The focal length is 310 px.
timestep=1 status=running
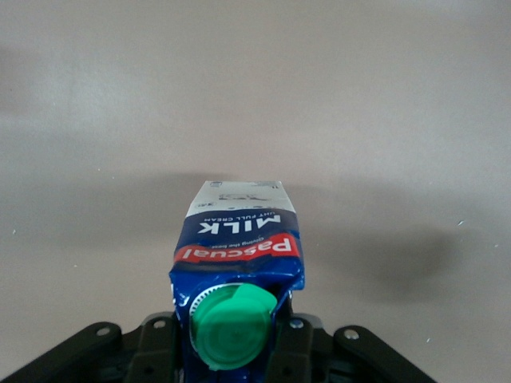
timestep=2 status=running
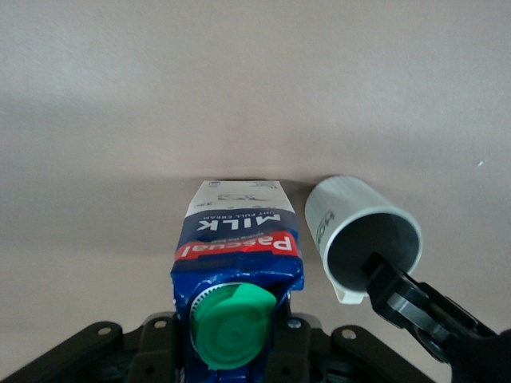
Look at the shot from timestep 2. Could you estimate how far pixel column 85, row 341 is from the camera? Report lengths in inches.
4.1
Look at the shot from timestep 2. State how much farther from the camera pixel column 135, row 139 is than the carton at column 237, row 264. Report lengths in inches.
6.9
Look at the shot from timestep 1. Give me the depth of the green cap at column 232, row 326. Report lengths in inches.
4.5
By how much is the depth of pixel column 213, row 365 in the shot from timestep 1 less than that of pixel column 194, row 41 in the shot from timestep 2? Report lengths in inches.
6.5
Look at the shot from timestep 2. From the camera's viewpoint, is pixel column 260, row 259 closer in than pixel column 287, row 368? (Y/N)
N
